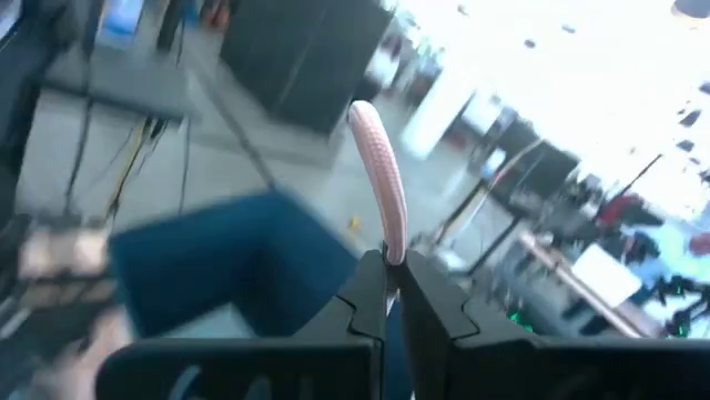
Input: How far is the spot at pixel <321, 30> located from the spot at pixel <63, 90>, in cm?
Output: 292.6 centimetres or so.
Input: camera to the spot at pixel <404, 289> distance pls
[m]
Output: Roughly 0.088 metres.
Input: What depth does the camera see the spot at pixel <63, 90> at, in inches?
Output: Approximately 30.0 inches.
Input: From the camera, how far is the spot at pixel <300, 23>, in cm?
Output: Its depth is about 339.3 centimetres.
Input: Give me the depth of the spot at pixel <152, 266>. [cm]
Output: 47.5 centimetres, roughly.
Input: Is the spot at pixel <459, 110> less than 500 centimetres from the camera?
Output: Yes.
